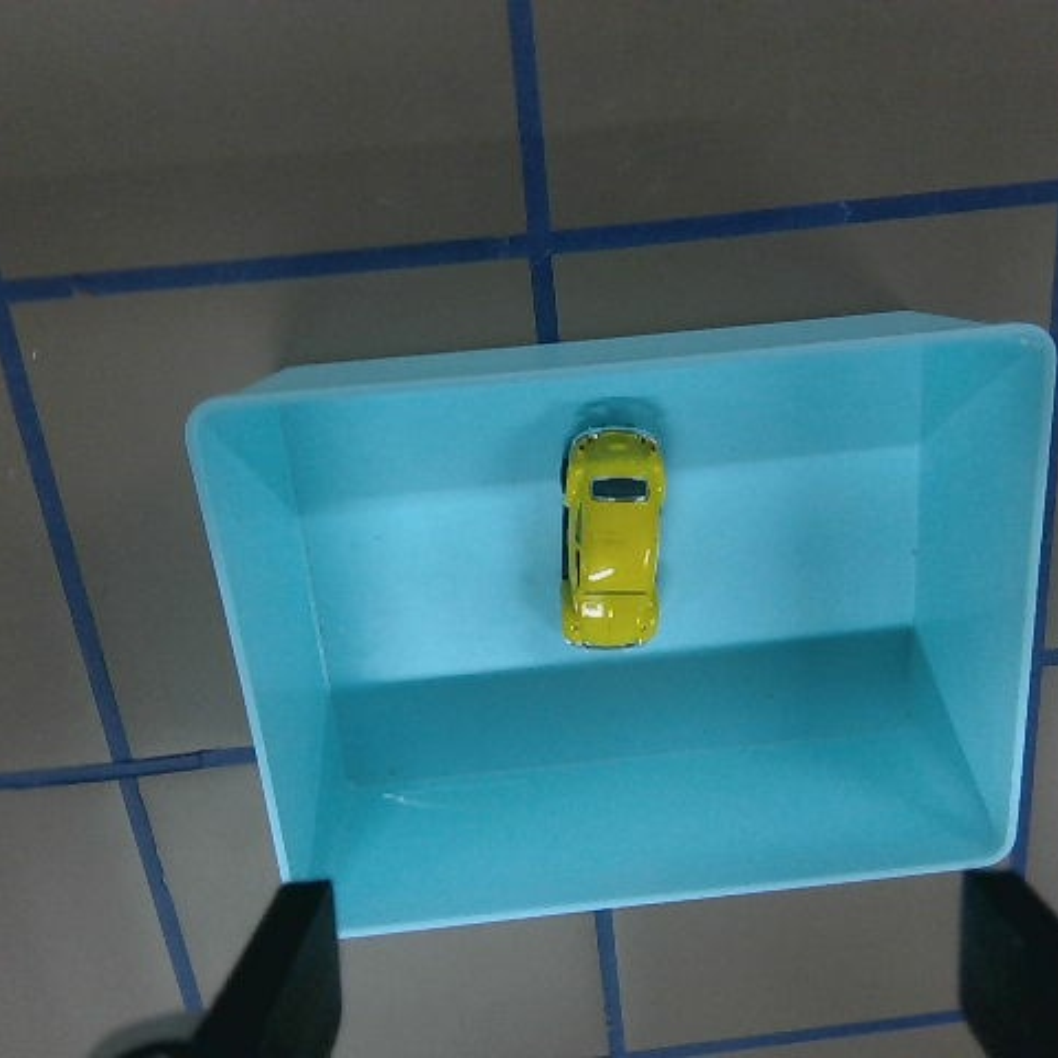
| the car width estimate | 44 millimeters. |
| the car span | 105 millimeters. |
| the car camera distance | 459 millimeters. |
